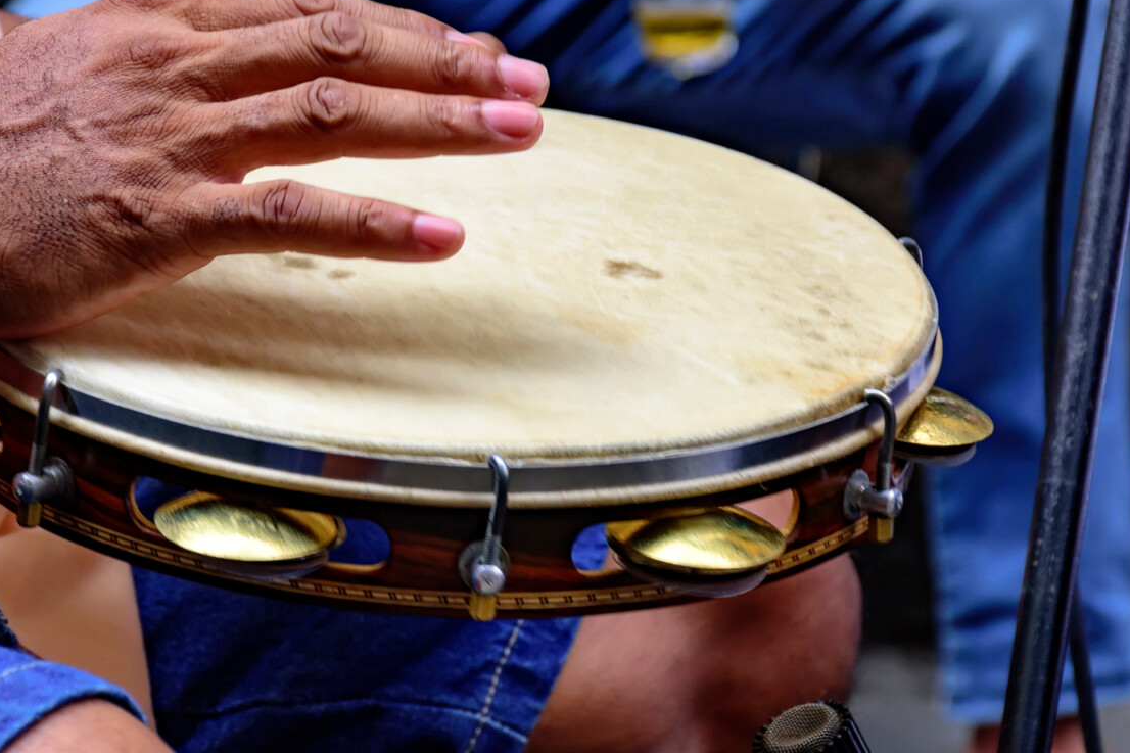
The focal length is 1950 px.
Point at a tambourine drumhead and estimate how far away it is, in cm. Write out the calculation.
Pixel: (535, 312)
Edge pixels: (14, 356), (925, 281)
Size in the image = √((925 - 14)² + (356 - 281)²) = 914 px
Actual size ≈ 24.2 cm
Depth = focal length · actual size / size in the image = 1950 · 24.2 / 914 = 51.6 cm
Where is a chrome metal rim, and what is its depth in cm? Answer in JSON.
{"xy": [431, 472], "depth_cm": 45.2}
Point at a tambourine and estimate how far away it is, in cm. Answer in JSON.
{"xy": [485, 395], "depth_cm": 47.8}
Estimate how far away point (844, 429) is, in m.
0.487
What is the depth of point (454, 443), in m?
0.452
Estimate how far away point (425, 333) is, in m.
0.509
